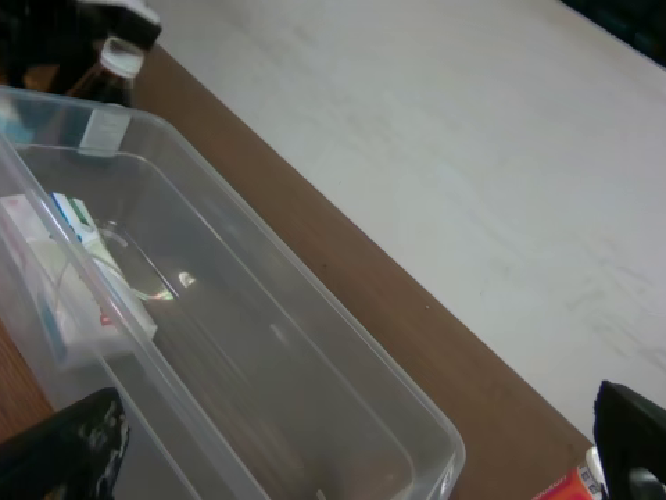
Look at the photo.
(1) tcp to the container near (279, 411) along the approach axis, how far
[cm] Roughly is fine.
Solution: The container near (279, 411) lies ahead of the gripper tips, along the gripper axis, by 17 cm.
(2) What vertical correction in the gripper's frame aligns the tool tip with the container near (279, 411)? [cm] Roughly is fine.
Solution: The gripper's vertical error to the container near (279, 411), expressed in its own frame, is 16 cm down.
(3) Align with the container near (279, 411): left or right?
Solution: Horizontally, the container near (279, 411) is offset from the gripper to the left.
